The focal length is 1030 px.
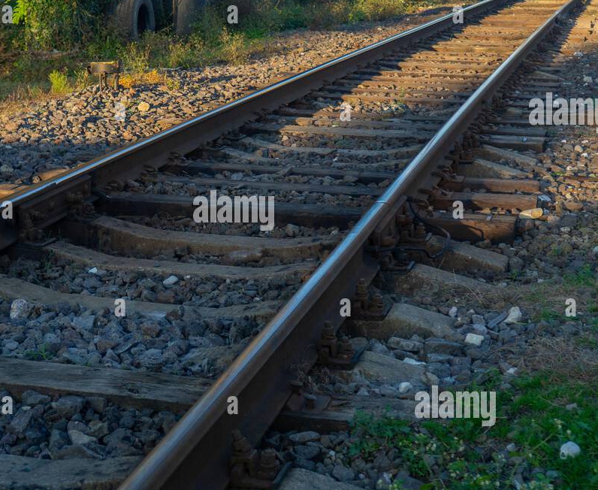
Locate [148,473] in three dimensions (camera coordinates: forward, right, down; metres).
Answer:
(2.78, -0.41, 0.62)

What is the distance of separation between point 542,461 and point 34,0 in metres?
12.5

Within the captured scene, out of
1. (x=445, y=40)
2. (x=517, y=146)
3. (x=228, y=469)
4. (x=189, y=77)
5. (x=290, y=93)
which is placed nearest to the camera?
(x=228, y=469)

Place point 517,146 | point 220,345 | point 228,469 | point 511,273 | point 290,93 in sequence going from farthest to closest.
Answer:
point 290,93 → point 517,146 → point 511,273 → point 220,345 → point 228,469

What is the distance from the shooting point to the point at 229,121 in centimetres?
846

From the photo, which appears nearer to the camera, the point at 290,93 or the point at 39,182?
the point at 39,182

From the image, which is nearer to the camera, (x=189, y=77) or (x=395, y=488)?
(x=395, y=488)

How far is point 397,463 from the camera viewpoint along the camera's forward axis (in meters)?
3.41

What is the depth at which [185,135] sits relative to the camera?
7.67m

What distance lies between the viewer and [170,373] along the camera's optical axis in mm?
3962

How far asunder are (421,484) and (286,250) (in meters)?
2.32

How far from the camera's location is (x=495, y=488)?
3196 mm

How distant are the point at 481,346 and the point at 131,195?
8.96ft

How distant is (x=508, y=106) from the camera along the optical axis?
10174 millimetres

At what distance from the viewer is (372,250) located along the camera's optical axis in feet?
17.0

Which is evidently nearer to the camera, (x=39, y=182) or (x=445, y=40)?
(x=39, y=182)

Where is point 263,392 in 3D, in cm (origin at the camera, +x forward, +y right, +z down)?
(357, -12, 51)

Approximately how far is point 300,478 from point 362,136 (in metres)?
5.50

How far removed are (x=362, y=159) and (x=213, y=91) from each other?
11.3 feet

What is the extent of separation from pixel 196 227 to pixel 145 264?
2.65 feet

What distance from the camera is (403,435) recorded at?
11.5 feet

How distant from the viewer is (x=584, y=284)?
5.04 metres

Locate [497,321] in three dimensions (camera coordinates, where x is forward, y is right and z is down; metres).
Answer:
(4.69, 0.89, 0.34)
